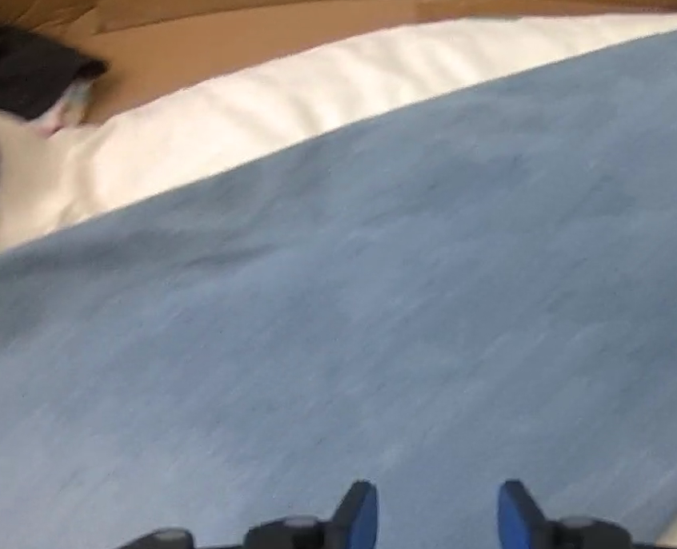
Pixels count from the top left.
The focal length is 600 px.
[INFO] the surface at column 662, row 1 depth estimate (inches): 17.0
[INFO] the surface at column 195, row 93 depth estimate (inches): 15.0
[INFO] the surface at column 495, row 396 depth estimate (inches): 9.0
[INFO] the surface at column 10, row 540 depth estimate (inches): 7.7
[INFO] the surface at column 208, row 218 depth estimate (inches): 11.3
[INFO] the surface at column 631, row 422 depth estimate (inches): 8.4
